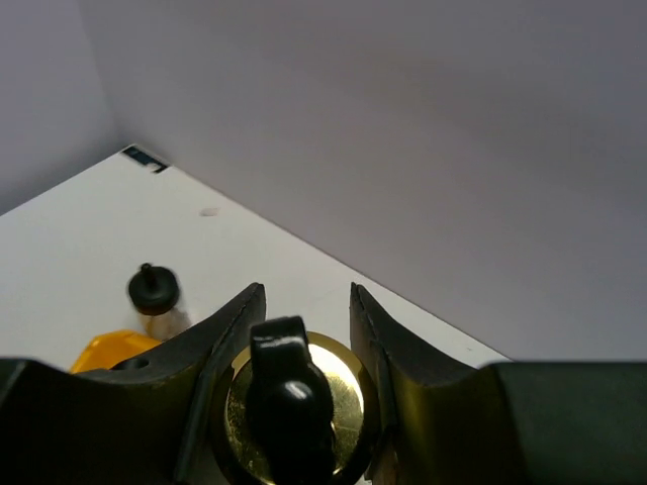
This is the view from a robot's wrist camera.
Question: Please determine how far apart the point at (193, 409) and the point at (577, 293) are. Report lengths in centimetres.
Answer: 53.1 centimetres

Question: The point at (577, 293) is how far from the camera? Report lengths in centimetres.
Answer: 48.1 centimetres

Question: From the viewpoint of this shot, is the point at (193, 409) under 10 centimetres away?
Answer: yes

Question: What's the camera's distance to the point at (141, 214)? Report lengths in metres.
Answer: 0.719 metres

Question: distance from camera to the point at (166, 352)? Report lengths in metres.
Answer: 0.083 metres

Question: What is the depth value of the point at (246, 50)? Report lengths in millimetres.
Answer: 540 millimetres

